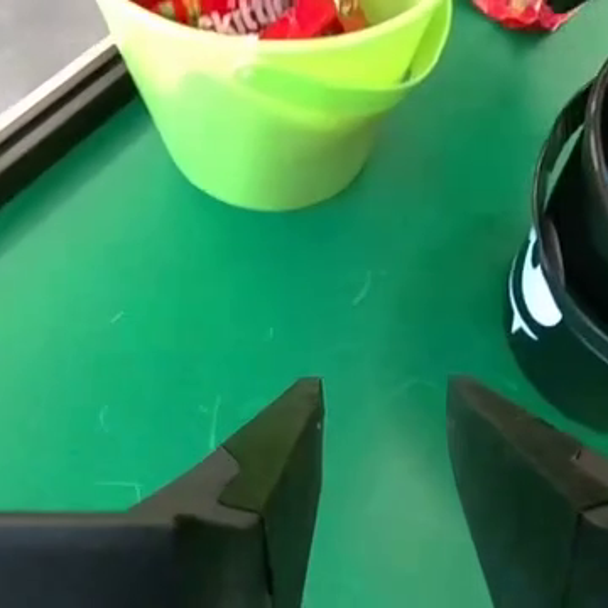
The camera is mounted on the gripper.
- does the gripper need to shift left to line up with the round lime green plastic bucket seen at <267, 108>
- Yes.
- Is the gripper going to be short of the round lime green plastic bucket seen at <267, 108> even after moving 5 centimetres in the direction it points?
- Yes.
